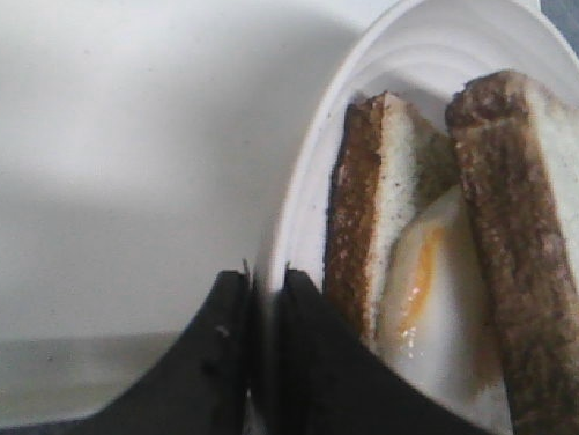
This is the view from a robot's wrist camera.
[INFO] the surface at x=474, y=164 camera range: 6in
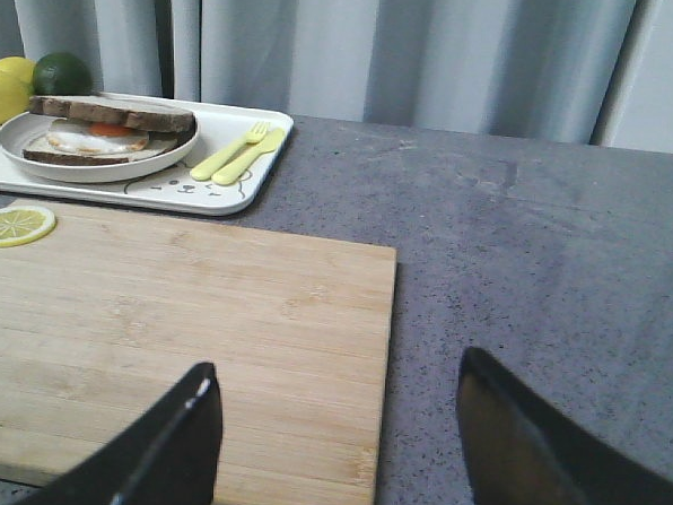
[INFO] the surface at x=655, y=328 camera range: 16in
